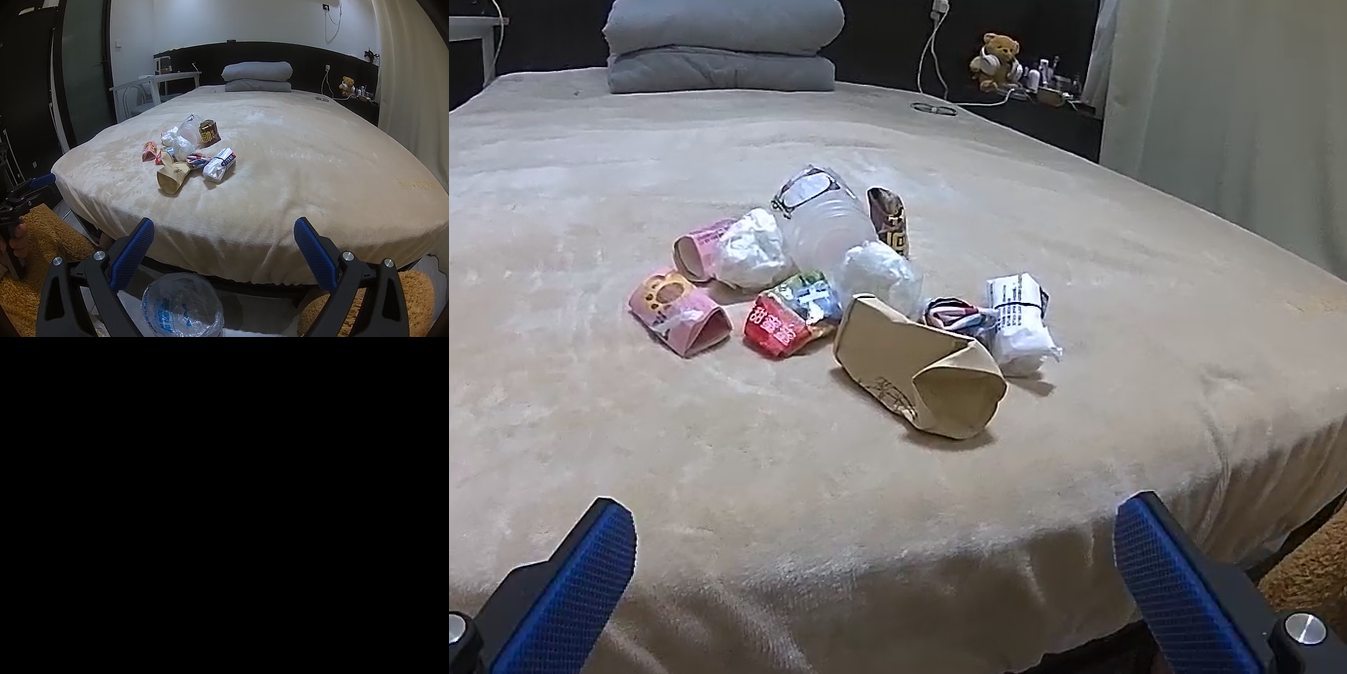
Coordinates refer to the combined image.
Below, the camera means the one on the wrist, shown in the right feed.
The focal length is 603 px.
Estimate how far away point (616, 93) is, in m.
1.38
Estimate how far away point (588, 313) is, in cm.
35.3
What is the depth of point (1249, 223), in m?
1.46
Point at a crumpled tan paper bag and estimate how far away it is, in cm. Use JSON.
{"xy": [918, 376], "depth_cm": 30.6}
